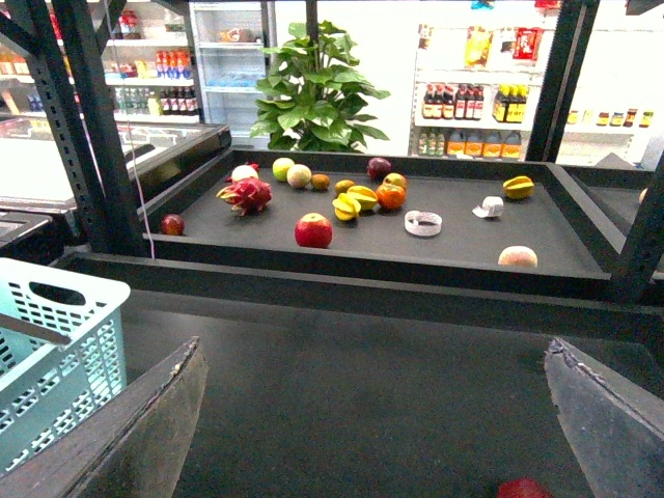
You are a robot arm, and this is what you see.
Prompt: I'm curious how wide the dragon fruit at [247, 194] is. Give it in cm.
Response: approximately 10.8 centimetres

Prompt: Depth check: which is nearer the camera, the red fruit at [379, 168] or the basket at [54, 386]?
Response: the basket

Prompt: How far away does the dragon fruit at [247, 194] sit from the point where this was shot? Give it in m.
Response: approximately 1.172 metres

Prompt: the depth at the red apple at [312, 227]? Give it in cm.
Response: approximately 101.1 centimetres

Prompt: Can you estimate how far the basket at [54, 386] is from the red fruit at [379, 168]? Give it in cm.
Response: approximately 114.1 centimetres

